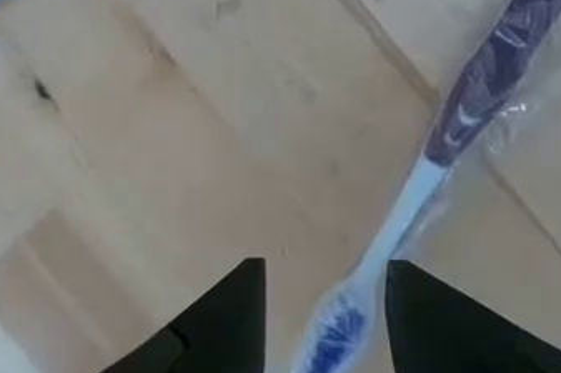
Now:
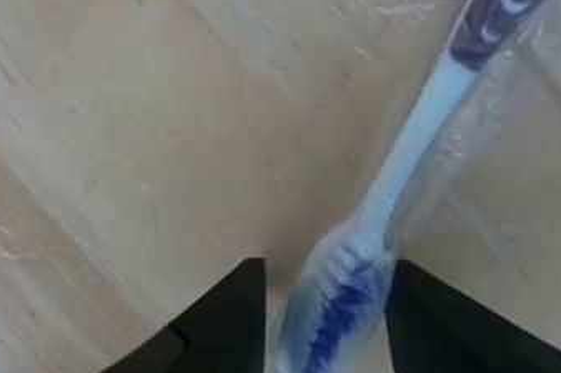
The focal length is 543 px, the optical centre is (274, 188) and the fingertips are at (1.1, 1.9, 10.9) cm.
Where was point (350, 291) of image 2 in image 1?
[342, 333]
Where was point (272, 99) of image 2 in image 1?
[280, 184]
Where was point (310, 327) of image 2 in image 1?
[307, 357]
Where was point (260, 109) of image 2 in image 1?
[271, 190]
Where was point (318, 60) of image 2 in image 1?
[316, 154]
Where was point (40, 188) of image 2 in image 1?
[99, 246]
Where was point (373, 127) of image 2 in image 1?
[362, 206]
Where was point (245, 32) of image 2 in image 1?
[258, 131]
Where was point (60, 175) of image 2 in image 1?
[114, 237]
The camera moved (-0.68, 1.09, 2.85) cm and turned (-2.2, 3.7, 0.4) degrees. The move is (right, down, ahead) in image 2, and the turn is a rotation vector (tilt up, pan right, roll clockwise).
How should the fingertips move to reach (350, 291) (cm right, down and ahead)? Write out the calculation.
Same point in image 1: (342, 333)
Lens distortion: small
With the camera's turn undone = (342, 333) rotated by (2.2, -3.7, -0.4) degrees = (307, 310)
Disparity in x = 307 - 350 = -43 px
Pixels from centre = 307 - 274 = 33 px
Depth = (focal length * move right - pixels from centre * move ahead) / disparity = (543 * (-0.68) - 33 * 2.85) / (-43) = (-369.24 - 94.05) / (-43) = -463.29 / (-43) = 10.8 cm
Right of the camera = (x - centre x) * depth / focal length = (350 - 274) * 10.8 / 543 = 1.5 cm
Down from the camera = (y - centre y) * depth / focal length = (291 - 188) * 10.8 / 543 = 2.0 cm
From the fingertips = (right, down, depth) - fingertips = (1.5, 2.0, 10.8) - (1.1, 1.9, 10.9) = (0.4, 0.1, -0.1) cm
Between the fingers? yes
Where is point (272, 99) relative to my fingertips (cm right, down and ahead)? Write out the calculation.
Same point in image 1: (280, 184)
Lens distortion: small
With the camera's turn undone = (280, 184) rotated by (2.2, -3.7, -0.4) degrees = (245, 163)
Disparity in y = 163 - 99 = 64 px
Pixels from centre = 163 - 188 = -25 px
Depth = (focal length * move down - pixels from centre * move ahead) / disparity = (543 * 1.09 - (-25) * 2.85) / 64 = (591.87 - (-71.25)) / 64 = 663.12 / 64 = 10.4 cm
Right of the camera = (x - centre x) * depth / focal length = (272 - 274) * 10.4 / 543 = 0.0 cm
Down from the camera = (y - centre y) * depth / focal length = (99 - 188) * 10.4 / 543 = -1.7 cm
From the fingertips = (right, down, depth) - fingertips = (0.0, -1.7, 10.4) - (1.1, 1.9, 10.9) = (-1.1, -3.6, -0.5) cm
Between the fingers? no
